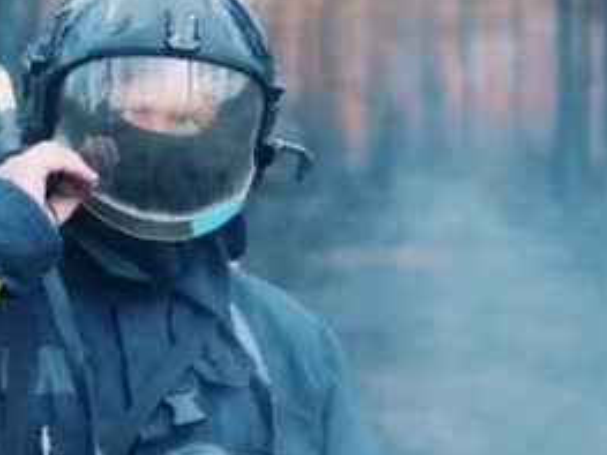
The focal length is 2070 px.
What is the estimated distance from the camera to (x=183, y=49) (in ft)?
10.8

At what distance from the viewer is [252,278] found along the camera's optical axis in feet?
11.4

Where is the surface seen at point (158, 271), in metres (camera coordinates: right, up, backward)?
(-0.23, -0.07, -3.30)

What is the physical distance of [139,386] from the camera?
126 inches

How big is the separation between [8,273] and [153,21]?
0.52 metres

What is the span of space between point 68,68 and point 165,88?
16 centimetres

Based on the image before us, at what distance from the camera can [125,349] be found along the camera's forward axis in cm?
323

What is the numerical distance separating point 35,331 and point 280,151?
0.62m

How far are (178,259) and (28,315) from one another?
0.27 metres

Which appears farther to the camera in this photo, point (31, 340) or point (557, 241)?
point (557, 241)

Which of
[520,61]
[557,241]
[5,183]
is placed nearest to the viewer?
[5,183]

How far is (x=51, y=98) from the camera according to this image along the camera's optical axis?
3.36 m

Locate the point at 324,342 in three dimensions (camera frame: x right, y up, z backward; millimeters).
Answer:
(34, -191, -3437)

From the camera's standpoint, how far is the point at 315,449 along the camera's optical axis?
335cm

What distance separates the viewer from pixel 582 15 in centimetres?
3181

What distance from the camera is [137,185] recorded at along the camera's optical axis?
10.7 ft

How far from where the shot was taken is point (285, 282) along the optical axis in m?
25.8

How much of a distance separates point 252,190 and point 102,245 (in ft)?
1.15

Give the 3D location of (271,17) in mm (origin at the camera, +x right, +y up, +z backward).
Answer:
(-702, 4547, -45040)

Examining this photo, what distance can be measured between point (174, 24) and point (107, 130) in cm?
20

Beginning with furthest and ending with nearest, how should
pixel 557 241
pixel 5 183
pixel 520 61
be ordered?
pixel 520 61, pixel 557 241, pixel 5 183

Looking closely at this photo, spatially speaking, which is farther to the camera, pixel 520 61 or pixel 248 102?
pixel 520 61
